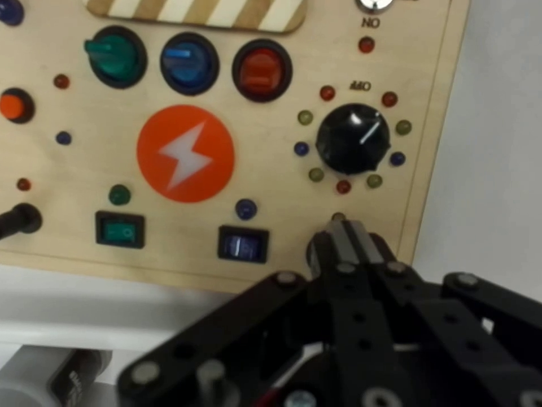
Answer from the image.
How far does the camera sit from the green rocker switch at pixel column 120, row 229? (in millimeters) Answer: 176
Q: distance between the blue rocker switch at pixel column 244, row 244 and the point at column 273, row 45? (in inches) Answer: 3.1
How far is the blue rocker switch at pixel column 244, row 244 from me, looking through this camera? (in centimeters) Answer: 17.5
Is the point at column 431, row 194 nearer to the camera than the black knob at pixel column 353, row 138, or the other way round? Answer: black knob at pixel column 353, row 138
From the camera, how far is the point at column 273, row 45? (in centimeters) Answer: 14.8
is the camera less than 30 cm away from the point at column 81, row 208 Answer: Yes.
